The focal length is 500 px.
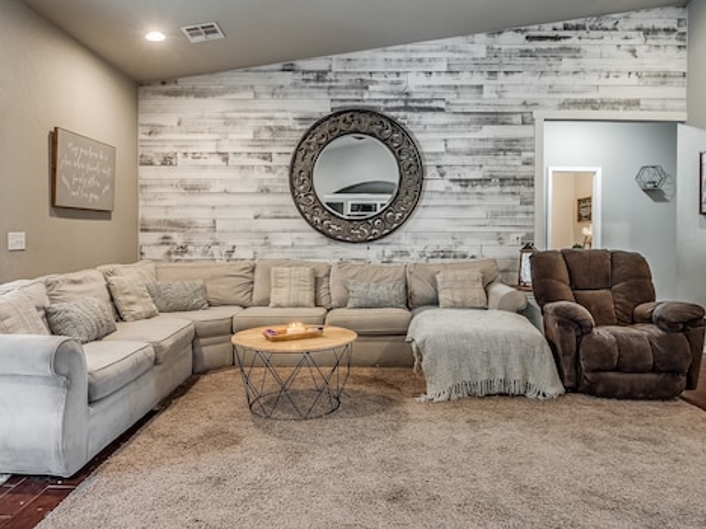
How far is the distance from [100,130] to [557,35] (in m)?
4.44

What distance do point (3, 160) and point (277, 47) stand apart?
2.44 m

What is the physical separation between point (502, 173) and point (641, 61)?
177cm

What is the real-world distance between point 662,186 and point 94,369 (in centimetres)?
688

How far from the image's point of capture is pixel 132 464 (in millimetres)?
2466

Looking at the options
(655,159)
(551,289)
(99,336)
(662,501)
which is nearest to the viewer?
(662,501)

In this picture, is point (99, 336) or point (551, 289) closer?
point (99, 336)

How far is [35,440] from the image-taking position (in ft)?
7.49

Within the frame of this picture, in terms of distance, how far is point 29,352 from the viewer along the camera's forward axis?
2.24m

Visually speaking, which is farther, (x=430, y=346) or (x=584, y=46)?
(x=584, y=46)

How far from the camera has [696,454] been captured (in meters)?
2.55

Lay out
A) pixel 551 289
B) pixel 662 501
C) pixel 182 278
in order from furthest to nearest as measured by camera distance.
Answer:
pixel 182 278
pixel 551 289
pixel 662 501

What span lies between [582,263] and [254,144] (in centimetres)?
326

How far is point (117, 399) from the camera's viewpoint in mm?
2698

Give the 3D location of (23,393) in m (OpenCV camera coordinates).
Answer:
(-1.46, 0.57, 2.29)

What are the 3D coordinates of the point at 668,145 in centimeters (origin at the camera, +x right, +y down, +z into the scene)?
(417, -157, 655)

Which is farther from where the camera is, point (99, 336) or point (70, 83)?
point (70, 83)

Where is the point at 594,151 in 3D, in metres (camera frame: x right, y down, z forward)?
(3.27, -1.53, 6.71)

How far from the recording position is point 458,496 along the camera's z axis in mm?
2140

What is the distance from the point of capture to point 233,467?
7.90 ft

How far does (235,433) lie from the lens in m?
2.83

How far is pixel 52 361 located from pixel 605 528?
232 cm

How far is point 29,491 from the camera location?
223cm
